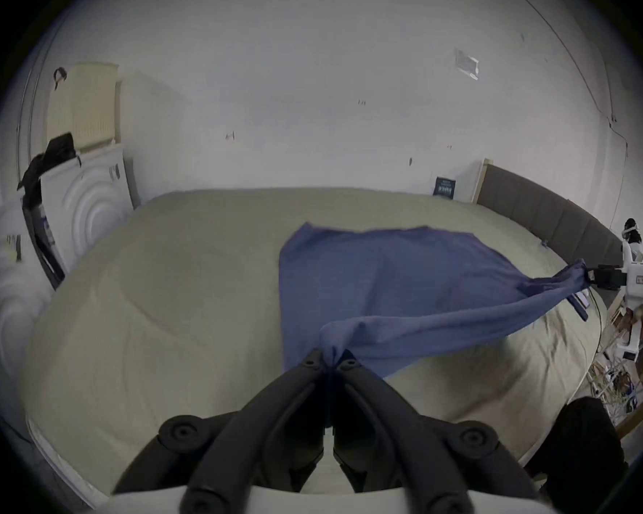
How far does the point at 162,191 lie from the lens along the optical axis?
2.951ft

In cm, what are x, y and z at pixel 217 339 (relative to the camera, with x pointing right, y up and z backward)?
(-14.6, -11.4, -24.9)

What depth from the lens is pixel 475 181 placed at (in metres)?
1.147

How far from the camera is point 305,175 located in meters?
1.015

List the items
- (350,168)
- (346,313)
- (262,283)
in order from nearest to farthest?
(346,313)
(262,283)
(350,168)

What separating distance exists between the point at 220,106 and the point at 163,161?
41.5cm

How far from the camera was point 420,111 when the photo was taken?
87.7 centimetres

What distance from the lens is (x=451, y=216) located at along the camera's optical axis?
781mm

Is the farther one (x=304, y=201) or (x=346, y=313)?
(x=304, y=201)

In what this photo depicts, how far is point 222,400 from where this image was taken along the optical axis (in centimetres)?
18.1

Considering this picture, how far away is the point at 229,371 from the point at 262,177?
965 mm

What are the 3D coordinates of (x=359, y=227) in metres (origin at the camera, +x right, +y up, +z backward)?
(0.110, 0.087, -0.585)

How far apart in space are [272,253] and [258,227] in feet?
0.488

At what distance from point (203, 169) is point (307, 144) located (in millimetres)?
550

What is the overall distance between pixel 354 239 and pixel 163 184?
1089mm

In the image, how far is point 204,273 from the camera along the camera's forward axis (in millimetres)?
361

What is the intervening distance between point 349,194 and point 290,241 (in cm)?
53.6

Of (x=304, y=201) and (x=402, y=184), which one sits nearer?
(x=304, y=201)

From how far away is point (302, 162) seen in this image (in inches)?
38.35

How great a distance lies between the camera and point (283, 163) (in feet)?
3.157

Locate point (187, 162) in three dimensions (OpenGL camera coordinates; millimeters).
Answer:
(-695, 495, -856)

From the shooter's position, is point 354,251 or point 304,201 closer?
point 354,251

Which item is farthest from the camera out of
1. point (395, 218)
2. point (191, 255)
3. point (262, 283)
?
point (395, 218)
